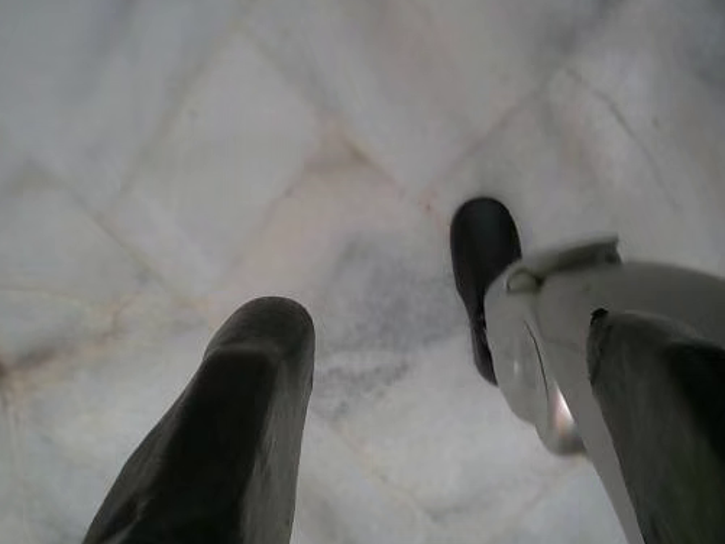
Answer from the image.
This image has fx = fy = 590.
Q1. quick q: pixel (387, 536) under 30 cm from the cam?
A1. No.

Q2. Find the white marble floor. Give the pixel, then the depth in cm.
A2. (148, 136), 64 cm

